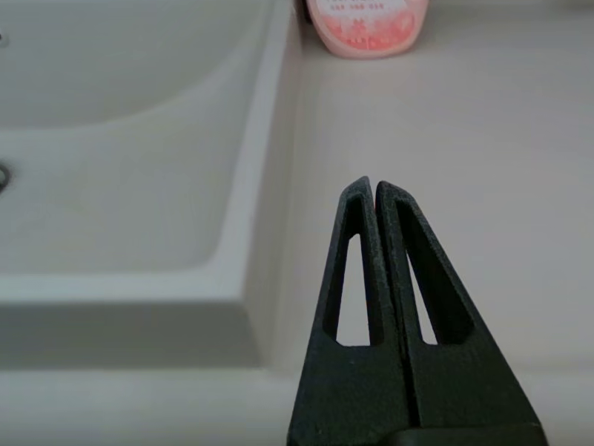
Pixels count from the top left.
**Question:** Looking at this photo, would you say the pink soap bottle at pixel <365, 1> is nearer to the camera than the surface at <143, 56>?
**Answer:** Yes.

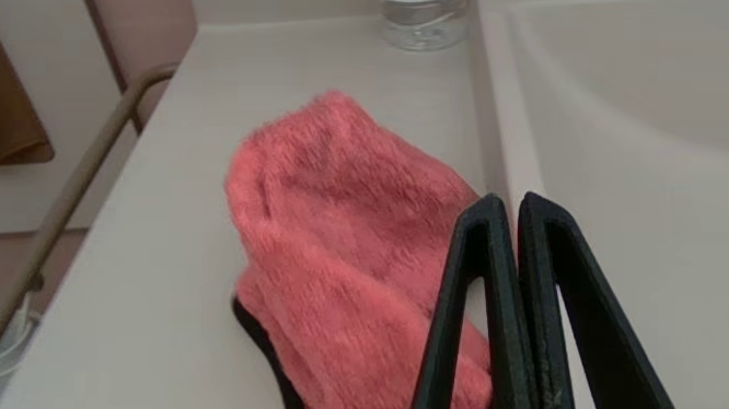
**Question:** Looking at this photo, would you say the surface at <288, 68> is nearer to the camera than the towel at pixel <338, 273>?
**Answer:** No.

